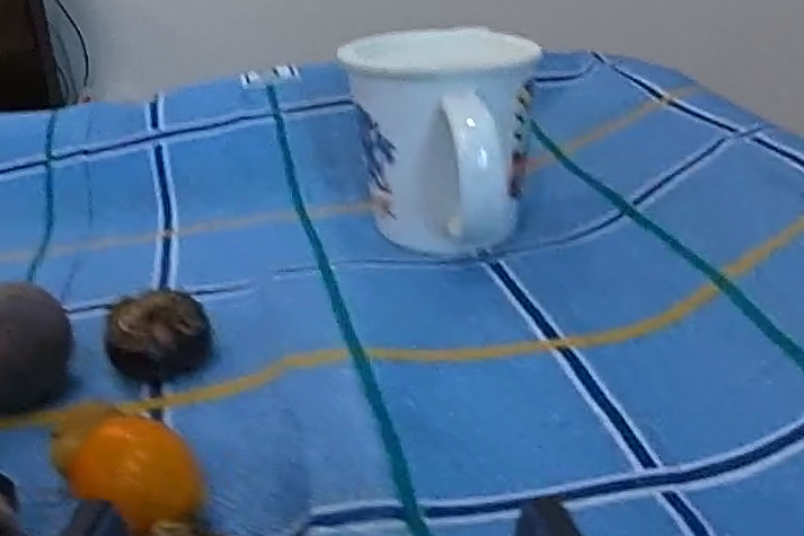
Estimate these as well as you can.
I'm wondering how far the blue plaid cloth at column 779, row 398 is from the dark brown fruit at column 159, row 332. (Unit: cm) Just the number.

22.6

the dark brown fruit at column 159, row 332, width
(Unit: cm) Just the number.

4.1

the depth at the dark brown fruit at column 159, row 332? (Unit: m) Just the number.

0.256

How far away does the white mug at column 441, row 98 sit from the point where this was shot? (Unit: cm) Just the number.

28.2

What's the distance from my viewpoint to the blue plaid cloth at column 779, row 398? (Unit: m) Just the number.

0.198

